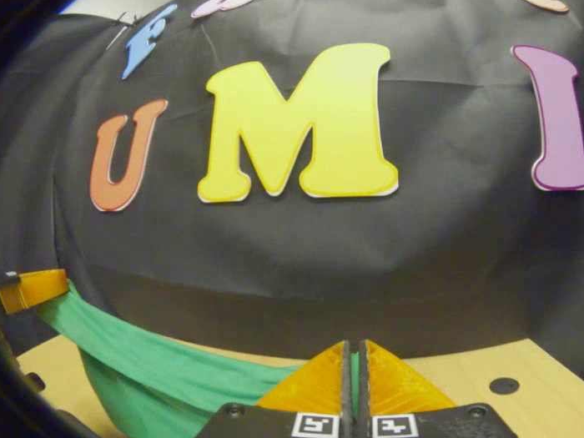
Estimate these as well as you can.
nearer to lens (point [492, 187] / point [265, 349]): point [492, 187]
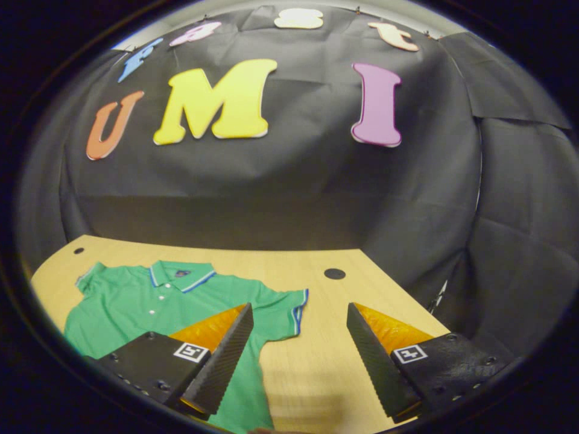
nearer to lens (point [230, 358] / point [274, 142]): point [230, 358]
